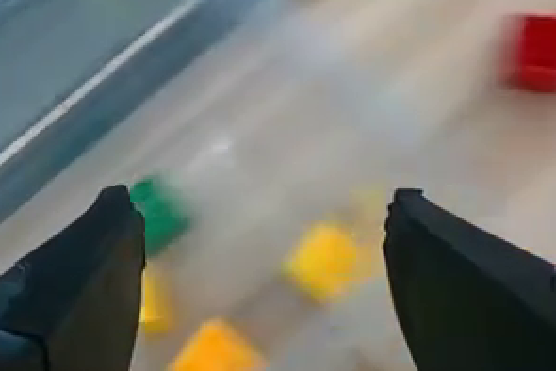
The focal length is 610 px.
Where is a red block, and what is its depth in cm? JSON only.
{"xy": [541, 57], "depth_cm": 29.4}
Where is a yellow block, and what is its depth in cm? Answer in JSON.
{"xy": [215, 366], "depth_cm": 27.7}
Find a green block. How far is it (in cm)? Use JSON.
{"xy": [164, 215], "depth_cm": 32.4}
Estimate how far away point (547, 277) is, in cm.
7.2
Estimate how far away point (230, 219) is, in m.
0.329
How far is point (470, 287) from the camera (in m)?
0.075
